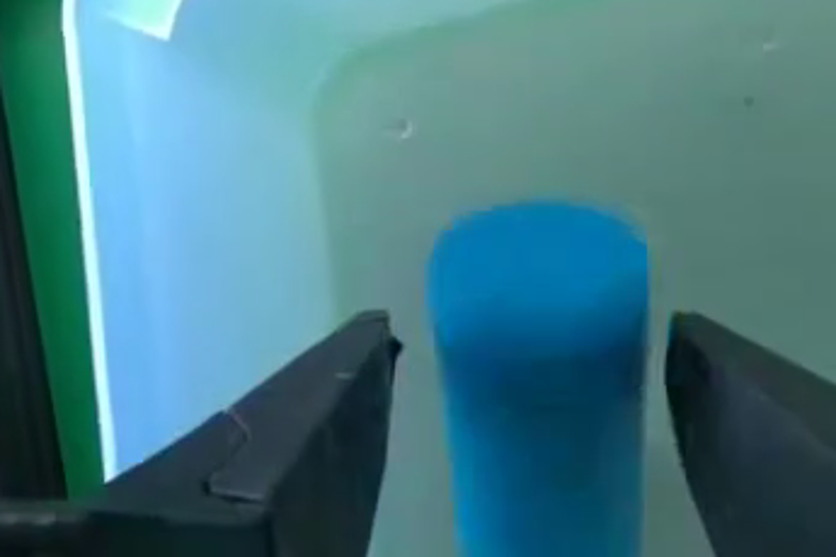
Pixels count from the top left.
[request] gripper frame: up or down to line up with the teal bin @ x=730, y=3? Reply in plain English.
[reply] It's up in the gripper's frame.
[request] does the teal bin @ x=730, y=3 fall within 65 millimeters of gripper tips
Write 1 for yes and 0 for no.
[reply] 0
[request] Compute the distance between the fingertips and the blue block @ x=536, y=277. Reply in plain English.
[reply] Roughly 14 millimeters.
